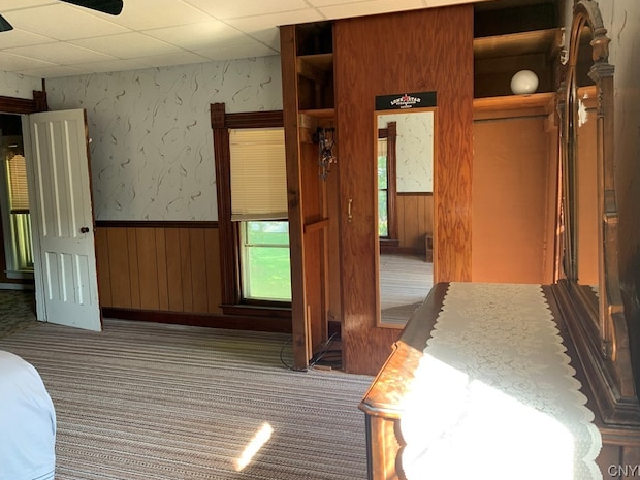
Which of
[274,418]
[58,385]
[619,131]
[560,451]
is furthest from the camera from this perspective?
[58,385]

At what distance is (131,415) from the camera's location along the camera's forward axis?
3087 mm

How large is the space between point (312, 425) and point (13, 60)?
3.93 metres

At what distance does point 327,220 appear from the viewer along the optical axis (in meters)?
4.10

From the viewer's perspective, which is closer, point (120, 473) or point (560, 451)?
point (560, 451)

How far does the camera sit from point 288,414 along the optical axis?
3.02 m

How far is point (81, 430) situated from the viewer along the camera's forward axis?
9.60ft

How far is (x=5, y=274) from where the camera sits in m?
6.82

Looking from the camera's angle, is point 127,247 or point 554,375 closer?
point 554,375

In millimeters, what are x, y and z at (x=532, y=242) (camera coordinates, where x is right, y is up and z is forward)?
(1549, -15, 3635)

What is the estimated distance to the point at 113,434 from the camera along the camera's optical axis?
113 inches

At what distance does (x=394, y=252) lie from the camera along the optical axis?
11.1 feet

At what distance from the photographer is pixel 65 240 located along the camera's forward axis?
16.2 feet

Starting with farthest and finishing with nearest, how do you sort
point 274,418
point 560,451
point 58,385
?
point 58,385, point 274,418, point 560,451

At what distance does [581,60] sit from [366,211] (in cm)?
195

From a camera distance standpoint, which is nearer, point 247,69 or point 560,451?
point 560,451

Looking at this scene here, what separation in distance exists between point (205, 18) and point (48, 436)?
2540 millimetres

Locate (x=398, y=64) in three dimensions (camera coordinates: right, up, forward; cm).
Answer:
(51, 113, 320)

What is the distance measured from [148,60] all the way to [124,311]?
8.17ft

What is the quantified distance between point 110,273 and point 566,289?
4.55m

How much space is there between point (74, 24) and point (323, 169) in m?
1.96

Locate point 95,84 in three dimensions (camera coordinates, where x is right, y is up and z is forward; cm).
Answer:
(-223, 155, 496)

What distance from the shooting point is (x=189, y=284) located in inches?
192
